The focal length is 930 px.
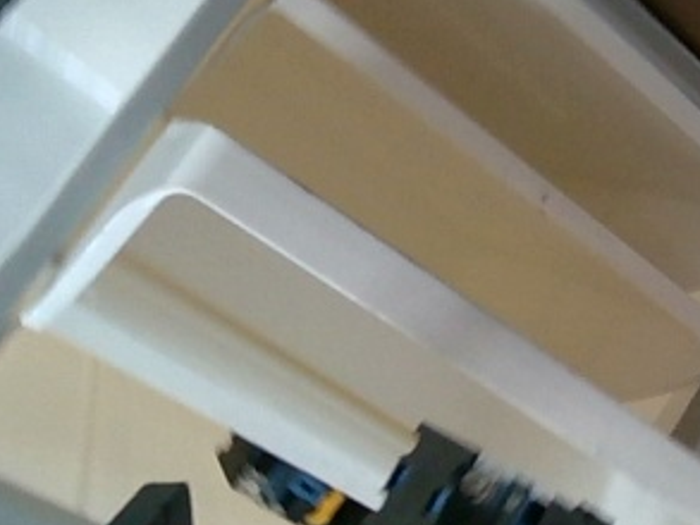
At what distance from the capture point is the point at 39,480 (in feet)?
1.198

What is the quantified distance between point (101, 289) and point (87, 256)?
0.048 meters

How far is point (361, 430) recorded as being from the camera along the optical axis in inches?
14.11

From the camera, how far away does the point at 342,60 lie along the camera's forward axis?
346 mm

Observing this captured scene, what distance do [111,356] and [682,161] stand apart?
0.871 feet

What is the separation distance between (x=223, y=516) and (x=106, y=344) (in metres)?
0.118

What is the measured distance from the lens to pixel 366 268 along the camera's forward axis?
0.235 m

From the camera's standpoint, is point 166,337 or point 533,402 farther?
point 166,337

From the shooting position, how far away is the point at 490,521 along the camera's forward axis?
0.268 meters

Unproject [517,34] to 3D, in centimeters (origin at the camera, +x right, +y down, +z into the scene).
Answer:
(7.7, -10.5, 41.5)

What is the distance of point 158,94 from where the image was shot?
1.047 ft

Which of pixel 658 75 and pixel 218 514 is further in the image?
pixel 218 514

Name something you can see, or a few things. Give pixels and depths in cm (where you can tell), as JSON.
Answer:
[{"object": "drawer", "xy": [352, 297]}, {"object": "cabinet", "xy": [230, 204], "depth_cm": 22.9}]

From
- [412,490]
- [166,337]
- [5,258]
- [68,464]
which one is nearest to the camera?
[412,490]

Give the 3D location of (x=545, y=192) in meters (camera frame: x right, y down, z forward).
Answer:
(0.079, -0.028, 0.367)

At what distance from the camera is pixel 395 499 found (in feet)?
0.934

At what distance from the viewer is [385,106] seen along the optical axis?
0.366 meters

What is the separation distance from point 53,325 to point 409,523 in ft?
0.449
